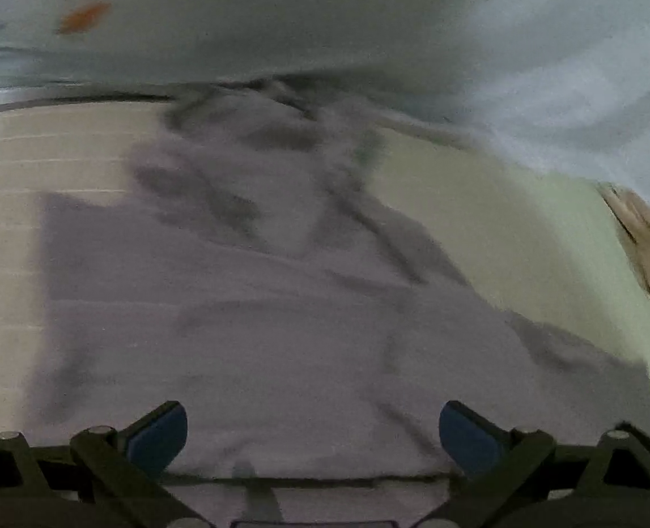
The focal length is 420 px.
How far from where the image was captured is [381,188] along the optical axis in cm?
38.8

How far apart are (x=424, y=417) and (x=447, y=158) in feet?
1.053

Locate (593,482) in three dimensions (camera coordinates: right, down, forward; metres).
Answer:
(0.054, 0.041, 0.064)

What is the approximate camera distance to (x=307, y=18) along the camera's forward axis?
0.363 metres

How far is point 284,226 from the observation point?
30.2 cm

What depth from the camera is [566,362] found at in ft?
0.977

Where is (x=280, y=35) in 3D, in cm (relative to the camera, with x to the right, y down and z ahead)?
(-4.2, -22.8, 37.7)

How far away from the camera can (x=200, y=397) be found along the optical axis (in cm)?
21.0

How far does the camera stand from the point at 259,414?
8.34 inches

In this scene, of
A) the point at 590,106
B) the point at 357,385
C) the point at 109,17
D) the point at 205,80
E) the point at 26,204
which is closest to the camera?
the point at 357,385

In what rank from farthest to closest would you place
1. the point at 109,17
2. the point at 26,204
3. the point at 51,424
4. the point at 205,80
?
the point at 205,80 → the point at 109,17 → the point at 26,204 → the point at 51,424

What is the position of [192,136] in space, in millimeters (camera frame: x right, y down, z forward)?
(-115, -114, 351)

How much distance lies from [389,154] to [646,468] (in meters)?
0.399

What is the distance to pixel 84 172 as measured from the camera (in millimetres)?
324

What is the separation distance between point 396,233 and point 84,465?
10.58 inches

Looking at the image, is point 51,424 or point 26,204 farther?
point 26,204

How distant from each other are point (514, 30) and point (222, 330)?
16.91 inches

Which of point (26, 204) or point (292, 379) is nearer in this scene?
point (292, 379)

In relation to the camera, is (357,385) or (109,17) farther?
(109,17)

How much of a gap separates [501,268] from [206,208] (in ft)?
0.821

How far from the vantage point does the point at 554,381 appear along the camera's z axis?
0.282m

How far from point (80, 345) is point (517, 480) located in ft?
0.712

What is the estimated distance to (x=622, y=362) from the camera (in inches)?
12.41
